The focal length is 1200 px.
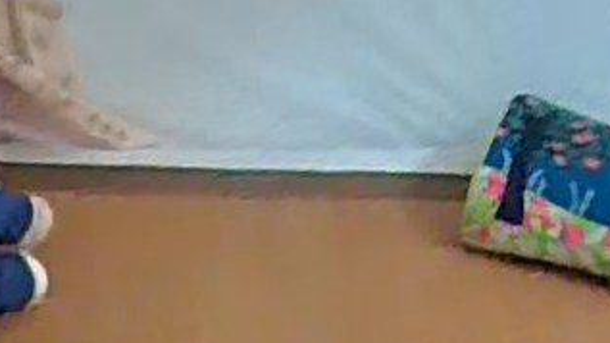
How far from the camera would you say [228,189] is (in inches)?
65.56

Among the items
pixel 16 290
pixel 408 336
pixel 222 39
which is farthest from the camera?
pixel 222 39

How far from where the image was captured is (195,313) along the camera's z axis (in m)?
1.589

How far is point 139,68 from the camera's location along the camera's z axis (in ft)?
5.365

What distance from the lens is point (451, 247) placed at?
147.9cm

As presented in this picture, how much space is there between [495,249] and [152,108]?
1.669 feet

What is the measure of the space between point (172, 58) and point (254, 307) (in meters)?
0.351

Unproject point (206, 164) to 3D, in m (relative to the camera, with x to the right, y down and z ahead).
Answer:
(-0.131, -0.009, 1.626)

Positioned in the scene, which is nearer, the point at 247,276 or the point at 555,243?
the point at 555,243

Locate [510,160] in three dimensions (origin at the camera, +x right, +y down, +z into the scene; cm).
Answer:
(25.4, -1.3, 147.4)

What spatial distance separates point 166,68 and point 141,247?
242 millimetres

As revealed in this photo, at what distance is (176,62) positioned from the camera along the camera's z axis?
5.359 feet

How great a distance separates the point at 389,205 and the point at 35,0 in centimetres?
53.8

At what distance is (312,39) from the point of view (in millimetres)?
1599

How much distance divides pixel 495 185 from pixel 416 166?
0.411 ft

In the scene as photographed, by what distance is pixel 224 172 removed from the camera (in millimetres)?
1673

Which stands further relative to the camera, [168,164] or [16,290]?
[168,164]

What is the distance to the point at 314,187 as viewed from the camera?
1.628 metres

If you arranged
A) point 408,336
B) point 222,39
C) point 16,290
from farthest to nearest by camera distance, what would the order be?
point 222,39 > point 408,336 > point 16,290

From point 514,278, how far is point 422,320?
128 millimetres

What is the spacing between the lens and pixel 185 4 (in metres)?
1.631

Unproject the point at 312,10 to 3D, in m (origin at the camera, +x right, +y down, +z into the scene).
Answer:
(0.011, -0.212, 1.597)
